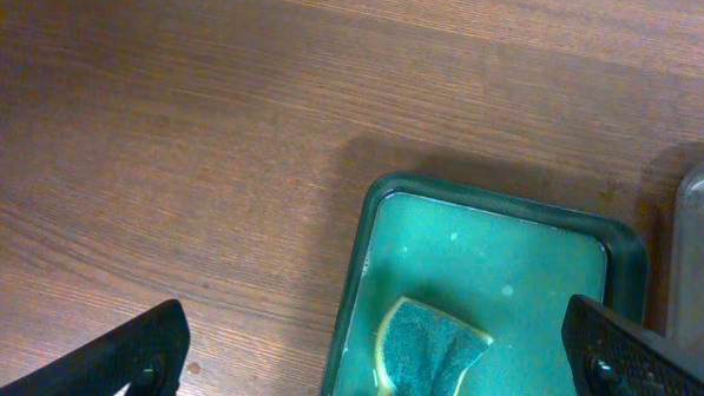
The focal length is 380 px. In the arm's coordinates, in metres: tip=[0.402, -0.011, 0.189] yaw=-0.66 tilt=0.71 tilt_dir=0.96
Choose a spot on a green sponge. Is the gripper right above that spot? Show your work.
Green sponge: pixel (431, 347)
Where the gripper would land: (388, 296)
Gap right in the picture ≈ 0.028 m
Gap up in the picture ≈ -0.031 m
Picture right, in the arm's axes = (cos(yaw), sin(yaw)) = (cos(-0.66), sin(-0.66)) = (0.790, -0.613)
Picture up, in the arm's axes = (-sin(yaw), cos(yaw)) = (0.613, 0.790)
Move = gap right · picture right + gap up · picture up = 0.028 · (0.790, -0.613) + (-0.031) · (0.613, 0.790) = (0.003, -0.042) m
Goal = tip + move = (0.402, -0.011) + (0.003, -0.042) = (0.405, -0.053) m
Distance to move = √(0.003² + (-0.042)²) = 0.042 m
Lined up (within 0.02 m)? 0.042 ≥ 0.02, so no
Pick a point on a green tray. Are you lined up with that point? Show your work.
Green tray: pixel (460, 236)
Where the gripper would land: (388, 296)
Gap right in the picture ≈ 0.054 m
Gap up in the picture ≈ 0.044 m
Picture right, in the arm's axes = (cos(yaw), sin(yaw)) = (cos(-0.66), sin(-0.66)) = (0.790, -0.613)
Picture up, in the arm's axes = (-sin(yaw), cos(yaw)) = (0.613, 0.790)
Move = gap right · picture right + gap up · picture up = 0.054 · (0.790, -0.613) + 0.044 · (0.613, 0.790) = (0.070, 0.002) m
Goal = tip + move = (0.402, -0.011) + (0.070, 0.002) = (0.472, -0.009) m
Distance to move = √(0.070² + 0.002²) = 0.070 m
Lined up (within 0.02 m)? 0.070 ≥ 0.02, so no
